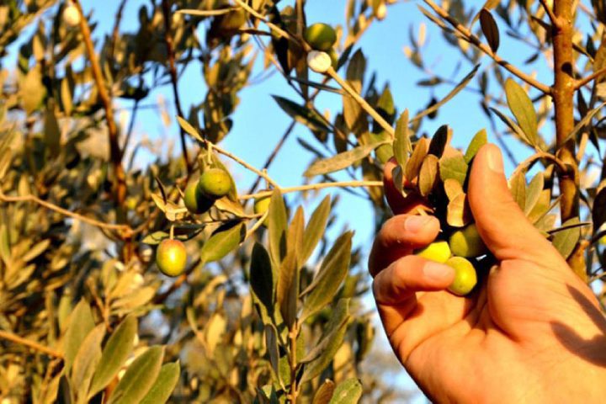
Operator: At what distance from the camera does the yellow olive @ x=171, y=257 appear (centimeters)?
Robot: The depth is 64.8 centimeters.
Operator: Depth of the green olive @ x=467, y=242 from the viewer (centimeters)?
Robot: That's 60.8 centimeters.
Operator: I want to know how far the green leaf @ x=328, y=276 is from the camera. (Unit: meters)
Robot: Its depth is about 0.564 meters.
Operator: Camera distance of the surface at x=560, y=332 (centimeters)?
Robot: The surface at x=560, y=332 sits about 59.7 centimeters away.
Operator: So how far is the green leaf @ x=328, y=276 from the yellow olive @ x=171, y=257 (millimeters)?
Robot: About 122 millimeters.
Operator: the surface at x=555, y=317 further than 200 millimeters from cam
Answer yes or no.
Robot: yes
